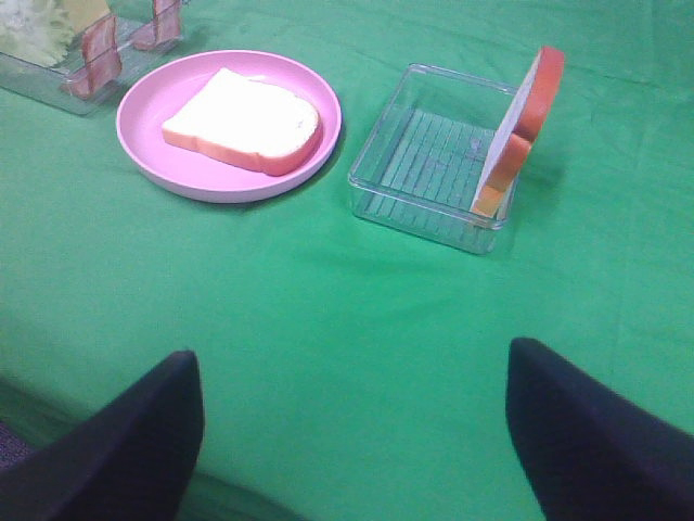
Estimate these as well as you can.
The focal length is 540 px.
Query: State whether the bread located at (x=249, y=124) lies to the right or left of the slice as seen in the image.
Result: left
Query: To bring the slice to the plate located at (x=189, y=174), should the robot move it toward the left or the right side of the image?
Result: left
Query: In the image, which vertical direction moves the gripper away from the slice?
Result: down
